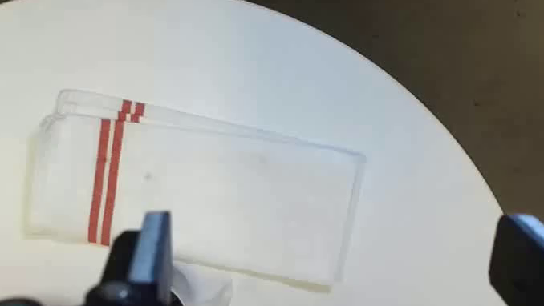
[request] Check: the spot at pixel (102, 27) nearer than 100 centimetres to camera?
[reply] yes
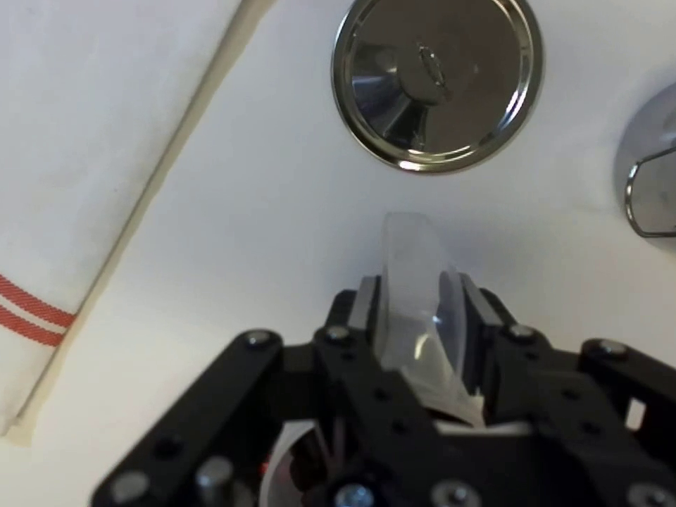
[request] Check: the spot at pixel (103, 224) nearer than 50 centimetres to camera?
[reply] yes
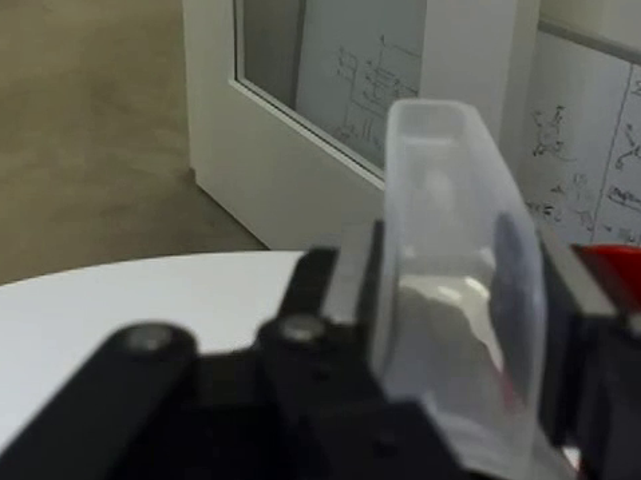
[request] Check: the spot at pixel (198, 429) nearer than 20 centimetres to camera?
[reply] yes
